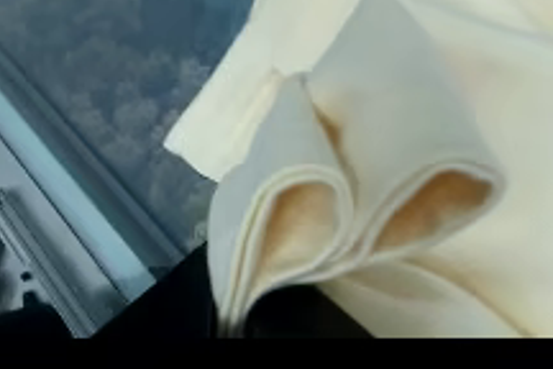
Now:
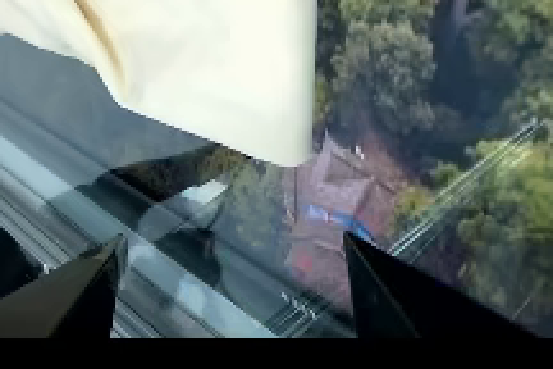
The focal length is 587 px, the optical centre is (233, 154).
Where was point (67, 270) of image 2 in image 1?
on the gripper
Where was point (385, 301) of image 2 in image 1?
on the gripper
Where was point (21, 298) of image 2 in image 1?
on the gripper
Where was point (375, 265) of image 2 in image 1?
on the gripper
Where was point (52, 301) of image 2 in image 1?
on the gripper
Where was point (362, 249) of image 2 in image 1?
on the gripper
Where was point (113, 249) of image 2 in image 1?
on the gripper
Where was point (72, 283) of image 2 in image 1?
on the gripper
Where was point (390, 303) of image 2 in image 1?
on the gripper
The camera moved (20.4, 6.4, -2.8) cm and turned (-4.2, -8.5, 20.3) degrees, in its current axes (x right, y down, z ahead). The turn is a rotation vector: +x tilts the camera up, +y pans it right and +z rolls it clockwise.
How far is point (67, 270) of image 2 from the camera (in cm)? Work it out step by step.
Same point in image 1: it moves with the camera, so can't triangulate
Depth ≈ 16.3 cm
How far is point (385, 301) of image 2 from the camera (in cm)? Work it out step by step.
Same point in image 1: it moves with the camera, so can't triangulate
Depth ≈ 15.5 cm
